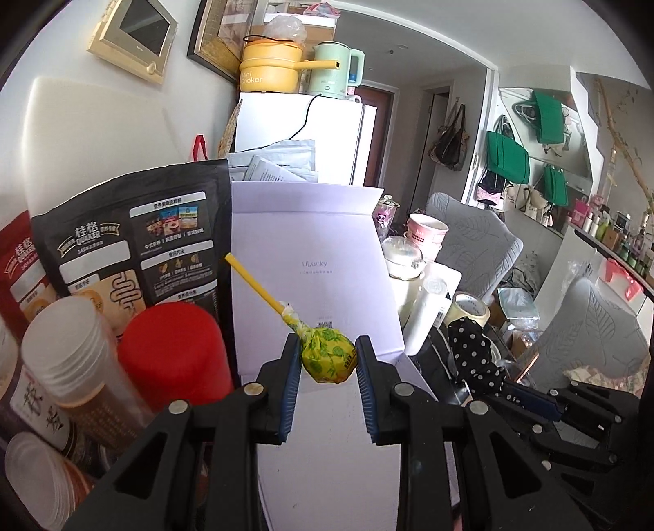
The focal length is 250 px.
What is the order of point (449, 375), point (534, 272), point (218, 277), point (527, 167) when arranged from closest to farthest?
point (218, 277) < point (449, 375) < point (527, 167) < point (534, 272)

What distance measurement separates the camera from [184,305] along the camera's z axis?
8.32 inches

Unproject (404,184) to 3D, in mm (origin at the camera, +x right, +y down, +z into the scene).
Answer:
(1040, -1224, 3048)

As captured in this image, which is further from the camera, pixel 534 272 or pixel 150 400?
pixel 534 272

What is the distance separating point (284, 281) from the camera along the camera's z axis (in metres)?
0.320

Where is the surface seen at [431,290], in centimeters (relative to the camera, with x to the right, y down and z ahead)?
(15.5, 2.0, 34.7)

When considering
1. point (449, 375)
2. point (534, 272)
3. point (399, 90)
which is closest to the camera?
point (449, 375)

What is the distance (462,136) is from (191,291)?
2301 mm

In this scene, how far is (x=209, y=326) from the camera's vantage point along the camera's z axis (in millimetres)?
202

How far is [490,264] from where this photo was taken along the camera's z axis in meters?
0.566

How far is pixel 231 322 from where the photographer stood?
1.031 ft

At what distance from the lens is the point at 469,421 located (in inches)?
2.31

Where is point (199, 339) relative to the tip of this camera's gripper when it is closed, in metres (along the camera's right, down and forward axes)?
(-0.105, 0.017, 0.054)

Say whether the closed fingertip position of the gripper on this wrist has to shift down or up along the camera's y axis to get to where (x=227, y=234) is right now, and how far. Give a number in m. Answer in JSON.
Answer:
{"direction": "up", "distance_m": 0.084}

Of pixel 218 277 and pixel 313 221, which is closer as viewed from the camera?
pixel 218 277

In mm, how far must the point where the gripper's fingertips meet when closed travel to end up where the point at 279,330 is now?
175

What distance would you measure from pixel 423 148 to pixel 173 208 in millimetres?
3208

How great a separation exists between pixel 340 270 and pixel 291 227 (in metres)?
0.094

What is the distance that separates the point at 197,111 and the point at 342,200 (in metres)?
0.561

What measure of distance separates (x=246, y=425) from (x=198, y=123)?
79.3cm

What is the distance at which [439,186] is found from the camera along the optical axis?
7.008 feet

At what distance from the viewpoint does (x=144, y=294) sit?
0.213 meters

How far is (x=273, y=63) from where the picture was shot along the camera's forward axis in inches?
23.86

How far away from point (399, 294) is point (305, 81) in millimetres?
904

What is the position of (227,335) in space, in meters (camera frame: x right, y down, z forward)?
(-0.132, 0.080, 0.313)

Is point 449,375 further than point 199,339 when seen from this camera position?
Yes

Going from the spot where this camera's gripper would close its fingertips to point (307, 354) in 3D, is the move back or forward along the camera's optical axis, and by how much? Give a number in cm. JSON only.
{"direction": "back", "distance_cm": 2.3}
